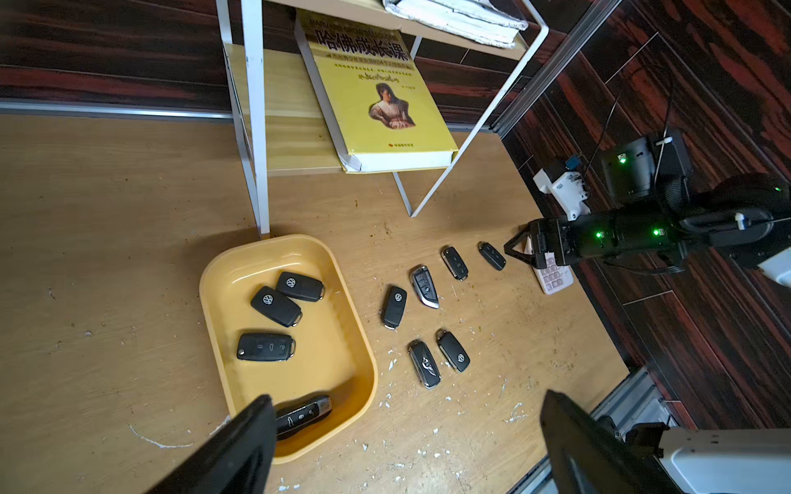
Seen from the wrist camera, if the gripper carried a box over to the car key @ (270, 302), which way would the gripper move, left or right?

left

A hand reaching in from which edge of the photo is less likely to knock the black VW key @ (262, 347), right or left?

right

